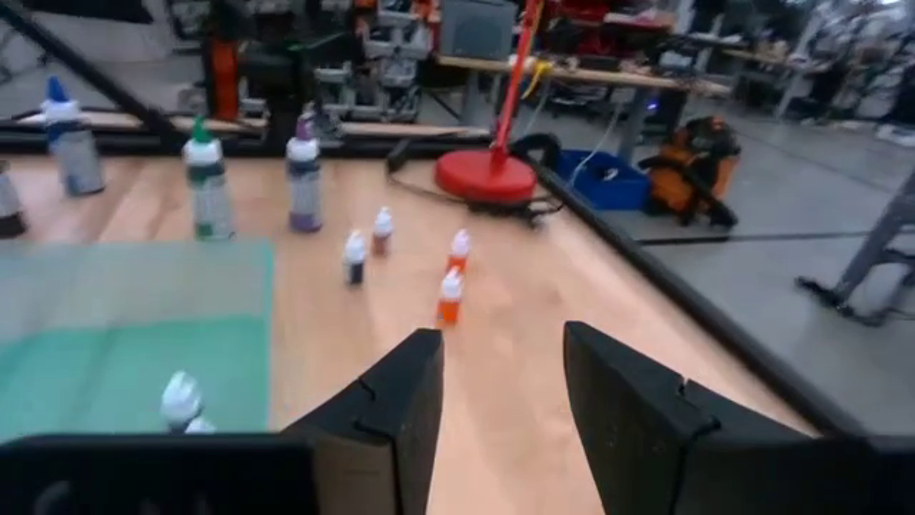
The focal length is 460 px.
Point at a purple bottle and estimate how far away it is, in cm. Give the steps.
Location: (303, 166)
Endpoints: (300, 117), (306, 232)
Apparent size = sqrt((306 - 300)^2 + (232 - 117)^2) = 115 px
Actual size: about 11.8 cm
Depth = focal length * actual size / apparent size = 460 * 11.8 / 115 = 47.2 cm
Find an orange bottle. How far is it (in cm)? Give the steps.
Location: (452, 285)
Endpoints: (445, 324), (455, 268)
Apparent size = sqrt((455 - 445)^2 + (324 - 268)^2) = 57 px
Actual size: about 5.0 cm
Depth = focal length * actual size / apparent size = 460 * 5.0 / 57 = 40.4 cm
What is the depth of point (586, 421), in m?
0.091
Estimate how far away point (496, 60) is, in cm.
212.9
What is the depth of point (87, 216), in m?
0.462
